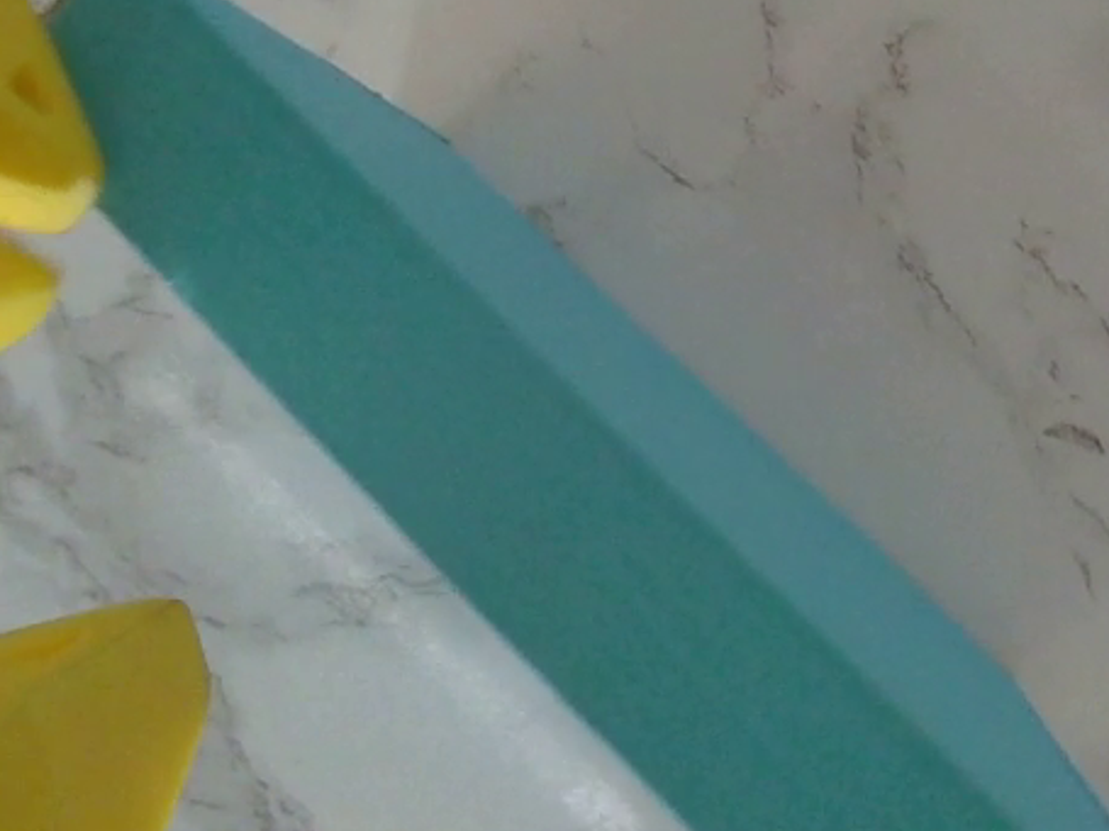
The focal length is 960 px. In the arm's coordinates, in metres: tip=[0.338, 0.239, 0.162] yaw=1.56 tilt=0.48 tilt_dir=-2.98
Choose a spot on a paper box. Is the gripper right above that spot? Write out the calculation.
Paper box: at (600, 520)
Spot straight below the gripper: (697, 577)
Error right in the picture ≈ -0.012 m
Error up in the picture ≈ 0.007 m
Picture right, in the arm's axes = (cos(yaw), sin(yaw)) = (cos(1.56), sin(1.56)) = (0.011, 1.000)
Picture up, in the arm's axes = (-sin(yaw), cos(yaw)) = (-1.000, 0.011)
Move = error right × picture right + error up × picture up = -0.012 × (0.011, 1.000) + 0.007 × (-1.000, 0.011) = (-0.007, -0.012) m
Goal = tip + move = (0.338, 0.239) + (-0.007, -0.012) = (0.331, 0.227) m
Distance to move = √((-0.007)² + (-0.012)²) = 0.014 m
Lined up (within 0.02 m)? 0.014 < 0.02, so yes
